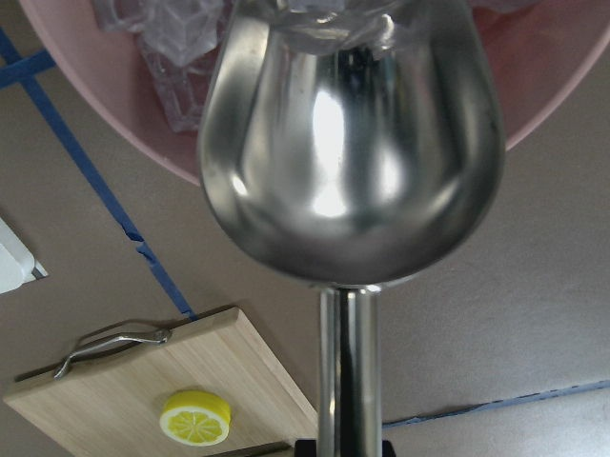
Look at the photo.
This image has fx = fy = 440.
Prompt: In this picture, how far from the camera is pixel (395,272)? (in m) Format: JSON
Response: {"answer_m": 0.114}

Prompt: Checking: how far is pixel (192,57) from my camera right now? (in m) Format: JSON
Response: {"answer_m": 0.177}

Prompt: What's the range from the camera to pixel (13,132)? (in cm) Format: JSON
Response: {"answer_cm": 26.6}

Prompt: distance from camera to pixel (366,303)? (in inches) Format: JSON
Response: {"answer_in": 4.2}

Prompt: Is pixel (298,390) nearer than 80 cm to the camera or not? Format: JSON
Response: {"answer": true}

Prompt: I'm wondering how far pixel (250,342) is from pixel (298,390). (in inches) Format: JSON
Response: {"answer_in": 3.4}

